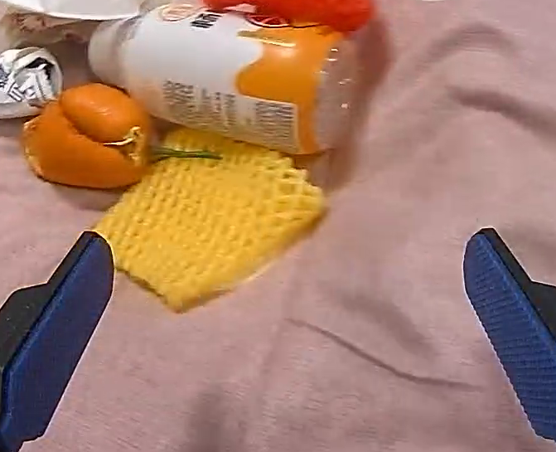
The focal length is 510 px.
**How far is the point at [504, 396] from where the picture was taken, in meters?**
0.134 meters

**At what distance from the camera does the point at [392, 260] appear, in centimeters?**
17.0 centimeters

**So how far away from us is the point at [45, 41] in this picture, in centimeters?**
26.5 centimeters

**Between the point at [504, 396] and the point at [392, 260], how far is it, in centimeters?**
6.0 centimeters

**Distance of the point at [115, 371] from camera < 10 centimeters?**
no

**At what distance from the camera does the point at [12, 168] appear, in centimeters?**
24.8 centimeters

